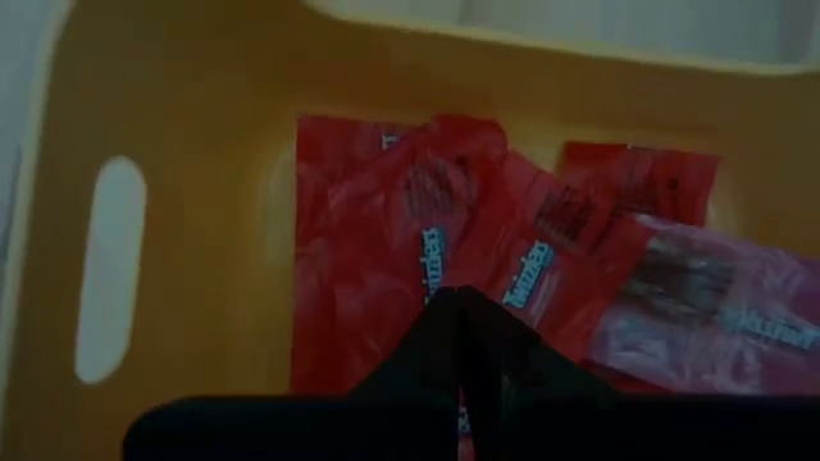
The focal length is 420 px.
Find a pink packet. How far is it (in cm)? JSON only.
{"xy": [710, 332], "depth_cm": 13.0}
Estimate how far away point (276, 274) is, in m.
0.15
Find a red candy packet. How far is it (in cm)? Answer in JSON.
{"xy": [547, 254], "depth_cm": 13.6}
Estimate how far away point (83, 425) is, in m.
0.09
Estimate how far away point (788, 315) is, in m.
0.12
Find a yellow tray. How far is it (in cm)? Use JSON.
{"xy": [186, 77], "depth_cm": 9.8}
